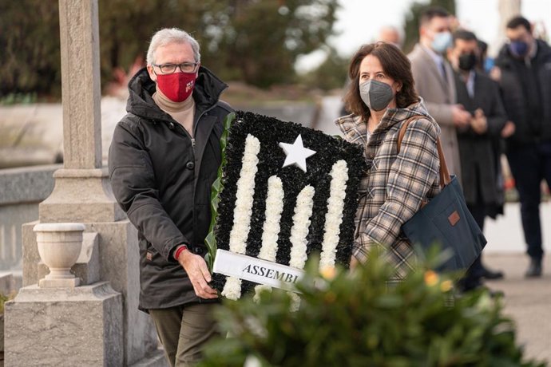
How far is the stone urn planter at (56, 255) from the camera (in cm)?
958.2
